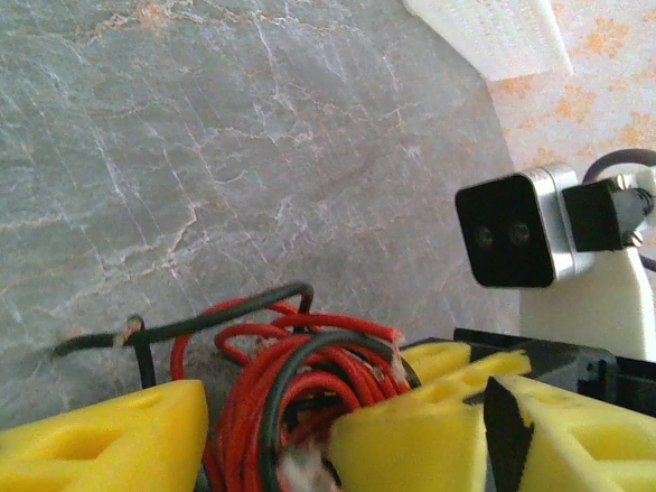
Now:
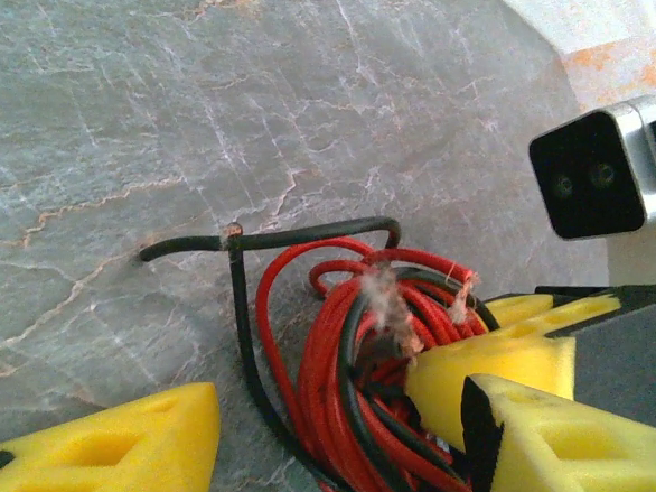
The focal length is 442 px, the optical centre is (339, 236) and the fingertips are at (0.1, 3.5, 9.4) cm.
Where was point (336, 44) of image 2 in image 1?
[252, 70]
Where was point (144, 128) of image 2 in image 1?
[18, 161]
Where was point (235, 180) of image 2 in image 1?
[126, 217]
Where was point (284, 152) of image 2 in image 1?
[186, 185]
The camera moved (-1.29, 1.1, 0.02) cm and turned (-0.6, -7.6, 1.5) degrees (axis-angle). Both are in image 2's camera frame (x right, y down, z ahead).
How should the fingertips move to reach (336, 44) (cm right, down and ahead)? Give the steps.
In image 1: (252, 70)
Lens distortion: small
Without the rotation = (252, 70) rotated by (0.6, 7.6, -1.5) degrees = (307, 69)
Disparity in x = 307 - 336 = -29 px
Pixels from centre = 307 - 339 = -32 px
Depth = (focal length × move right - pixels from centre × move ahead) / disparity = (442 × (-1.29) - (-32) × 0.02) / (-29) = (-570.18 - (-0.64)) / (-29) = -569.54 / (-29) = 19.6 cm
Right of the camera = (x - centre x) × depth / focal length = (336 - 339) × 19.6 / 442 = -0.1 cm
Down from the camera = (y - centre y) × depth / focal length = (44 - 236) × 19.6 / 442 = -8.5 cm
Offset = (right, down, depth) - fingertips = (-0.1, -8.5, 19.6) - (0.1, 3.5, 9.4) = (-0.2, -12.0, 10.2) cm
Between the fingers? no
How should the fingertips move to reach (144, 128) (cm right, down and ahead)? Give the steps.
In image 1: (18, 161)
Lens distortion: small
Without the rotation = (18, 161) rotated by (0.6, 7.6, -1.5) degrees = (98, 170)
Disparity in x = 98 - 144 = -46 px
Pixels from centre = 98 - 339 = -241 px
Depth = (focal length × move right - pixels from centre × move ahead) / disparity = (442 × (-1.29) - (-241) × 0.02) / (-46) = (-570.18 - (-4.82)) / (-46) = -565.36 / (-46) = 12.3 cm
Right of the camera = (x - centre x) × depth / focal length = (144 - 339) × 12.3 / 442 = -5.4 cm
Down from the camera = (y - centre y) × depth / focal length = (128 - 236) × 12.3 / 442 = -3.0 cm
Offset = (right, down, depth) - fingertips = (-5.4, -3.0, 12.3) - (0.1, 3.5, 9.4) = (-5.5, -6.5, 2.9) cm
Between the fingers? no
